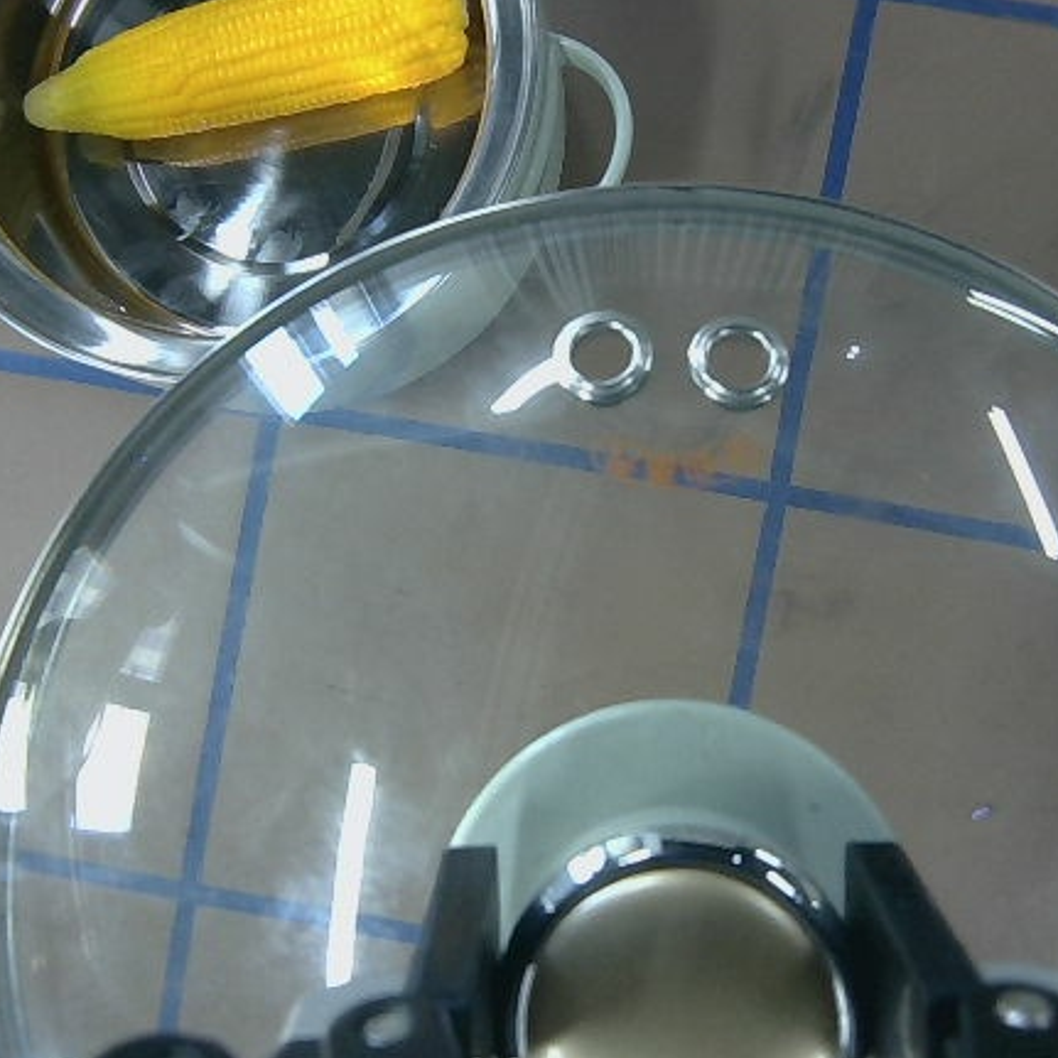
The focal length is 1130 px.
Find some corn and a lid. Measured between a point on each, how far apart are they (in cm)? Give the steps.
Corn: at (364, 28), depth ≈ 43.1 cm
Lid: at (843, 487), depth ≈ 49.0 cm
Gap across the image ≈ 26.2 cm
Depth gap = 49.0 - 43.1 = 5.9 cm
Distance = sqrt(gap across the image^2 + depth gap^2) = sqrt(26.2^2 + 5.9^2) = 26.9 cm
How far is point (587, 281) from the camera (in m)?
0.230
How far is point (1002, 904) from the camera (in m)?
0.487
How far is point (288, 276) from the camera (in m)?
0.480
